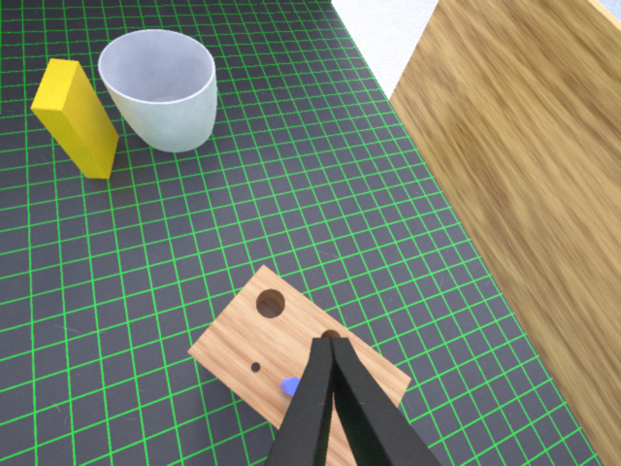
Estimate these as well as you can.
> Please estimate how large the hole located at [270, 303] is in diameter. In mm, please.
20
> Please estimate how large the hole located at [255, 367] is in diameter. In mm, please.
6
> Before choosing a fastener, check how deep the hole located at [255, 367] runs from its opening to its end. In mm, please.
9
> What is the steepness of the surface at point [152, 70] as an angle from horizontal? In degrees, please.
83
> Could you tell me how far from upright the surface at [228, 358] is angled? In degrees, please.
90
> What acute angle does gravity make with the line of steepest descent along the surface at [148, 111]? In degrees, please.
1
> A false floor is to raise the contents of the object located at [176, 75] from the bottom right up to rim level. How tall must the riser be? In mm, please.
71
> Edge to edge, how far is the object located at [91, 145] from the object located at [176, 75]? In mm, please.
11
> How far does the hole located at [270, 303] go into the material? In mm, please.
31
